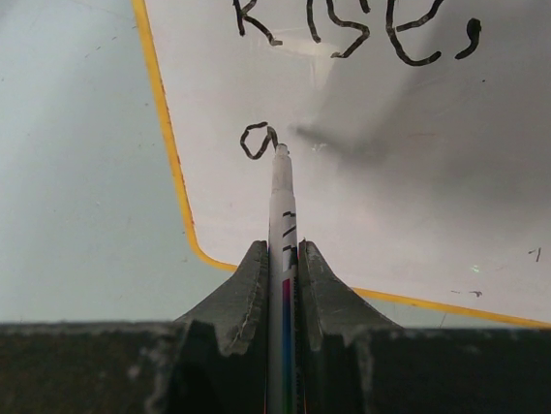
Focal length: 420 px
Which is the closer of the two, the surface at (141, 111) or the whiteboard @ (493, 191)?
The whiteboard @ (493, 191)
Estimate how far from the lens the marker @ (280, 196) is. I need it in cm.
16.1 cm
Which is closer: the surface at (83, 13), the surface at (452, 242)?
The surface at (452, 242)
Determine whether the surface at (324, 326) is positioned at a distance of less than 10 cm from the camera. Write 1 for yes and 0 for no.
1
